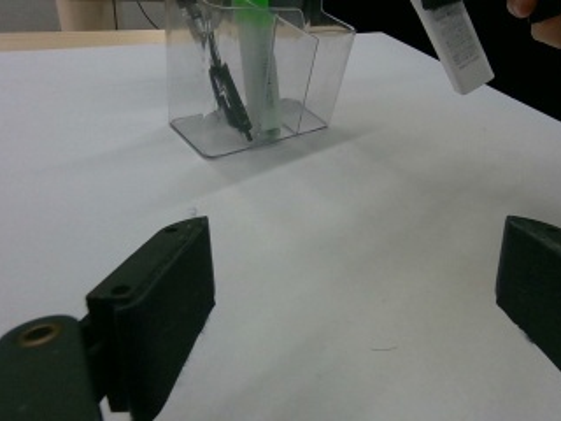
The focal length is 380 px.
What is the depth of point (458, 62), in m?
0.21
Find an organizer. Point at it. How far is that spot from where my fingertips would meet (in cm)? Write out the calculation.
Where the fingertips would meet: at (358, 236), depth: about 11.4 cm
Organizer: at (256, 57), depth: about 24.0 cm
Ahead = object depth - fingertip depth = 24.0 - 11.4 = 12.6 cm
Right of the fingertips: about -5.3 cm
Down from the fingertips: about -10.5 cm
Distance = sqrt(ahead^2 + right^2 + down^2) = sqrt(12.6^2 + (-5.3)^2 + (-10.5)^2) = 17.2 cm
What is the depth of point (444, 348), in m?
0.19
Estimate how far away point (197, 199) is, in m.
0.23
